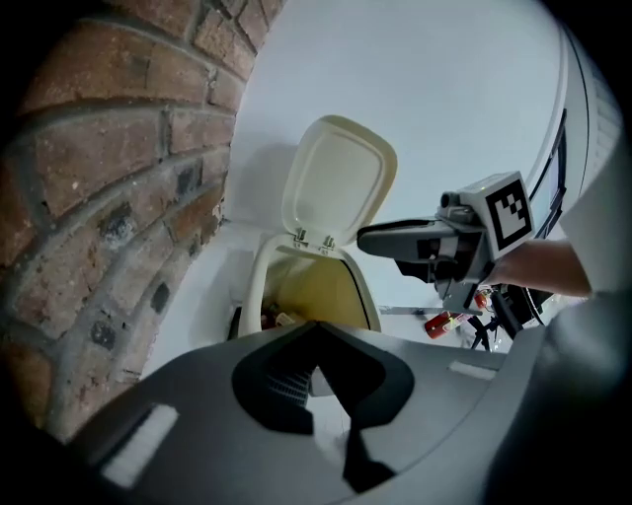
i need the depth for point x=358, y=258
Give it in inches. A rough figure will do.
18in
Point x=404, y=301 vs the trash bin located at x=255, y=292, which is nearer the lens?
The trash bin located at x=255, y=292
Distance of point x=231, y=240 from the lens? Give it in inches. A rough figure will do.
13in
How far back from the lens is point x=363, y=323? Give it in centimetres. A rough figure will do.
25cm
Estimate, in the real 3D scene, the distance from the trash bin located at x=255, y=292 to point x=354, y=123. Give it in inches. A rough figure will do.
12in
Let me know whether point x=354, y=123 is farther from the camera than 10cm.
Yes
